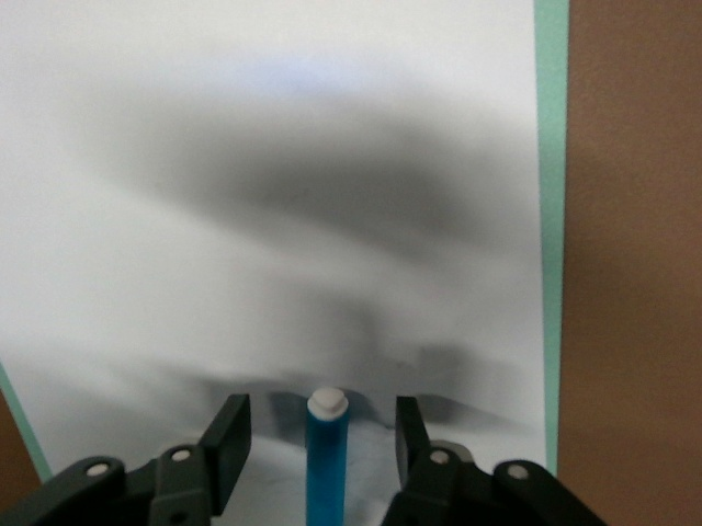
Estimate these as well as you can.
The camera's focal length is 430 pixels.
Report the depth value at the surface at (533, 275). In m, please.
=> 0.146 meters
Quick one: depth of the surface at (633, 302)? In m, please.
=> 0.149 meters
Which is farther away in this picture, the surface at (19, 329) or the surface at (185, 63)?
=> the surface at (19, 329)
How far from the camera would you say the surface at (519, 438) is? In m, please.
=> 0.166 meters
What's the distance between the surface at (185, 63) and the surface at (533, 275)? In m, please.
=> 0.133 meters
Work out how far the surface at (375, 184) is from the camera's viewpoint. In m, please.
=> 0.139 meters
